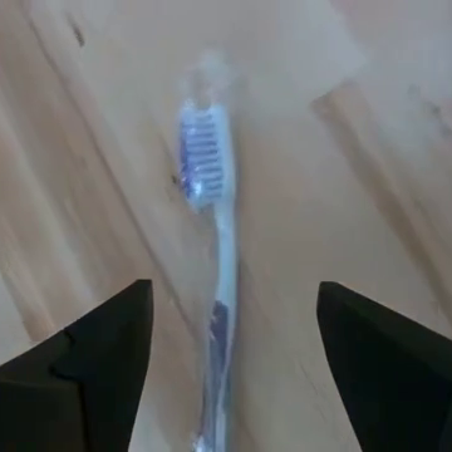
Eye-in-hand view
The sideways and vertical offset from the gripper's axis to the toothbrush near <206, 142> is 0.01 meters left and 0.03 meters up.
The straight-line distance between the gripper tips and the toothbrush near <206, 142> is 0.06 meters.
